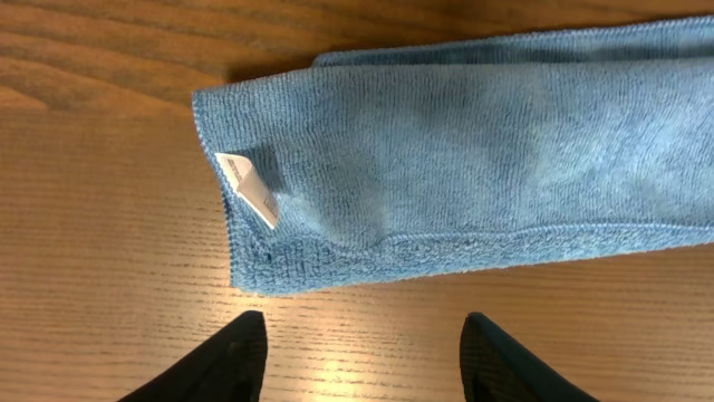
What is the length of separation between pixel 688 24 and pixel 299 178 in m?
0.200

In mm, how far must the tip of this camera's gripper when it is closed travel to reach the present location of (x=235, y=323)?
31

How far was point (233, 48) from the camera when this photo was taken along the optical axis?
0.563 feet

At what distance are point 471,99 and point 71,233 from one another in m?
0.206

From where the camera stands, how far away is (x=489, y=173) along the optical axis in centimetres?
16.7

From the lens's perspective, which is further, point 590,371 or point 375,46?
point 590,371

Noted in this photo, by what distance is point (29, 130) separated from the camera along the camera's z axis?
6.84 inches

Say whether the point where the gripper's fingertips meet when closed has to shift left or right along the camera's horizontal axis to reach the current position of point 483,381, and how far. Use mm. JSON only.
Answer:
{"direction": "right", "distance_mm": 28}

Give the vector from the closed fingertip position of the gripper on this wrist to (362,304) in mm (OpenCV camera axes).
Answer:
(2, 22, 100)

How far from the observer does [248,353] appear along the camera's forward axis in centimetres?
8.5

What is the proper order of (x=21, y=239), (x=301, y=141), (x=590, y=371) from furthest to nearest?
(x=590, y=371), (x=21, y=239), (x=301, y=141)

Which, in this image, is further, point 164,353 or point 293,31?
point 164,353

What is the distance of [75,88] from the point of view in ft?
0.563

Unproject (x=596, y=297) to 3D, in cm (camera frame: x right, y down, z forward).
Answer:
(13.2, 5.4, 20.1)

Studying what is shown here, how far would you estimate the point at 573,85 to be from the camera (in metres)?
0.159

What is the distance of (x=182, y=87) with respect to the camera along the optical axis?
174 millimetres

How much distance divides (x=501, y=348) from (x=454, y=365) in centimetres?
14.9

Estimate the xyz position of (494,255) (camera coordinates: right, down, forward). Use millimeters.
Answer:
(66, 26, 178)

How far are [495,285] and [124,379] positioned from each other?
21.0cm

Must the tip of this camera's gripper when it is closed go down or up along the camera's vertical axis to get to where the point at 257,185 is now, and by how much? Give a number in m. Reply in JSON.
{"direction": "up", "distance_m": 0.041}

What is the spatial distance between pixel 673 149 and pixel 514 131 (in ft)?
0.268

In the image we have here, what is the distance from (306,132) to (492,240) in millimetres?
102

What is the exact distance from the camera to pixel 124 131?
0.577 ft

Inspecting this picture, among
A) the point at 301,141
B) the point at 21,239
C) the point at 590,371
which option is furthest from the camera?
the point at 590,371

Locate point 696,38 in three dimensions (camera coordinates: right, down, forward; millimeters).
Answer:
(164, -79, 175)

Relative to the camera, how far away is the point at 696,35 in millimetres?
174
